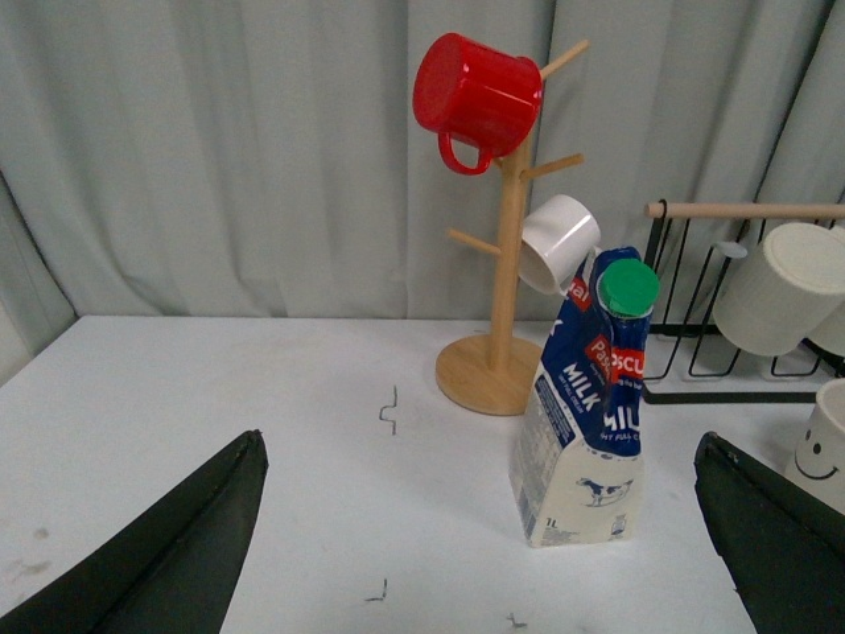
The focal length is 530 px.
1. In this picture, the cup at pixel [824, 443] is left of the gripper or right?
Right
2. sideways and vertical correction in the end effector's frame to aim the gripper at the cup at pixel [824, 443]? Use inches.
10.8 in right and 7.3 in down
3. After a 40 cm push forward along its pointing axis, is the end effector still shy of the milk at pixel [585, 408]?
No
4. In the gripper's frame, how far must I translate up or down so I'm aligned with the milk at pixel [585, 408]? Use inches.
5.4 in down
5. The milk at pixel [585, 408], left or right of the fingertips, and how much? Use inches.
3.6 in right
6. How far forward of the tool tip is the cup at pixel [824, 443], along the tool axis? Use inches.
7.8 in
